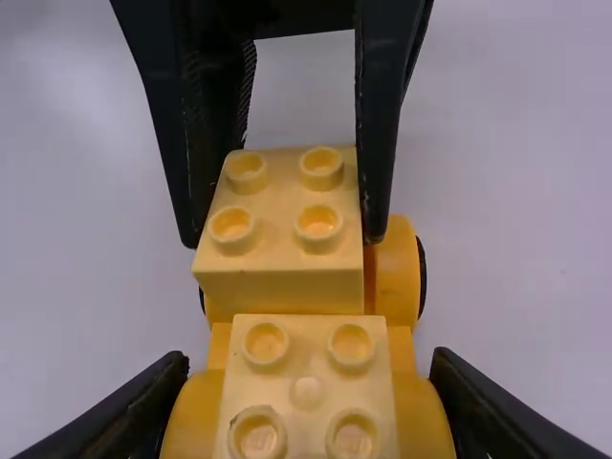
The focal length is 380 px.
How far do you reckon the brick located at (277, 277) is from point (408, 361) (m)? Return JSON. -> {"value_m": 0.042}
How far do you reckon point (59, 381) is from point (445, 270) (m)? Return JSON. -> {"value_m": 0.128}
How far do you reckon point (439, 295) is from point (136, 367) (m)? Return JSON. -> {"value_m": 0.099}
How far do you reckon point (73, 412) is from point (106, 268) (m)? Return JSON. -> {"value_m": 0.049}
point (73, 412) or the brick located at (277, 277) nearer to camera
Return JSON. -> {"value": "brick located at (277, 277)"}
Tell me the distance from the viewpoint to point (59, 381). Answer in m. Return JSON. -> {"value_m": 0.111}
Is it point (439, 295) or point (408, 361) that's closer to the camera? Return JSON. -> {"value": "point (408, 361)"}
